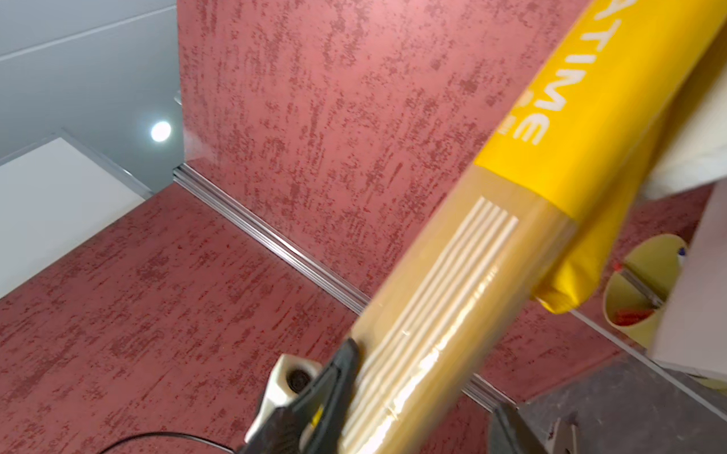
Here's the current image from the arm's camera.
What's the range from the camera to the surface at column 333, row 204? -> Roughly 77.8 centimetres.
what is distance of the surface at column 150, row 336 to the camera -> It's 76.1 centimetres away.
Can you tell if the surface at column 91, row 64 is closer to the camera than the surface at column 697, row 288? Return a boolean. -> False
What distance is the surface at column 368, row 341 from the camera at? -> Roughly 17.7 centimetres.
